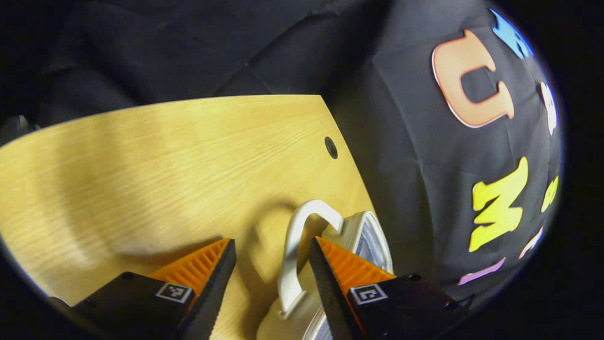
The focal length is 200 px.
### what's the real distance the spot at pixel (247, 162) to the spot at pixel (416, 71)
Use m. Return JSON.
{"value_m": 0.473}

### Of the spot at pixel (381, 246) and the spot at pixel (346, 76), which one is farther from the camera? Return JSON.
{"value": "spot at pixel (346, 76)"}

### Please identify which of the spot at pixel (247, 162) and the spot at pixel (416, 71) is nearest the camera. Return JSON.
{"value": "spot at pixel (247, 162)"}

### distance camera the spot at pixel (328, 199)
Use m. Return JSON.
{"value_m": 0.300}

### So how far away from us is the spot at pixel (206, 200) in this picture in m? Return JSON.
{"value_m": 0.120}

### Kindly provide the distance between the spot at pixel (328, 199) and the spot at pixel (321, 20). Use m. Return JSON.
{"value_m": 0.486}

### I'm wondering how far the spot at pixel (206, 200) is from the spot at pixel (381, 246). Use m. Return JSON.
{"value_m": 0.277}

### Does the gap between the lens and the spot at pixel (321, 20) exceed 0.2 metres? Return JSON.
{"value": true}

